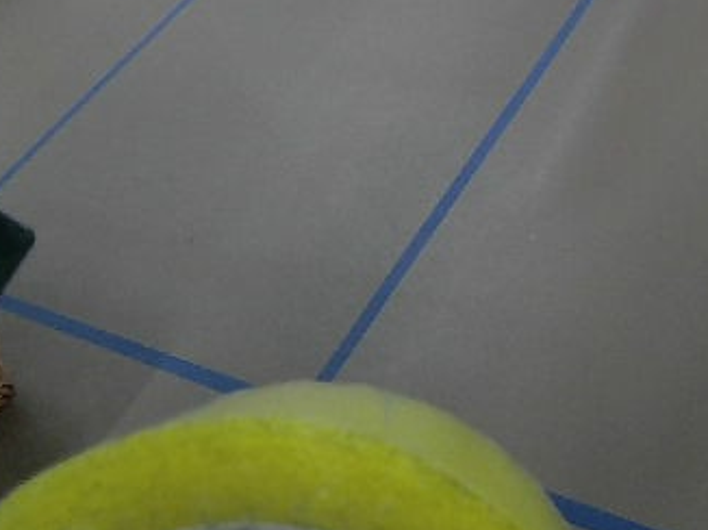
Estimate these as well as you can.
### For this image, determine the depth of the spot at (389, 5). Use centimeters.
Somewhere near 76.5 cm.

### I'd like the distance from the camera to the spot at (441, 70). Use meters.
Maybe 0.676 m.

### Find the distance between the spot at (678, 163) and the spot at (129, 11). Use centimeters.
Looks like 60.0 cm.

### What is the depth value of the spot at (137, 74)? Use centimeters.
Its depth is about 85.9 cm.

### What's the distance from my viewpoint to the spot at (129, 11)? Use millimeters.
952 mm or so.

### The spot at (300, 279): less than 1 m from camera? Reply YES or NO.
YES

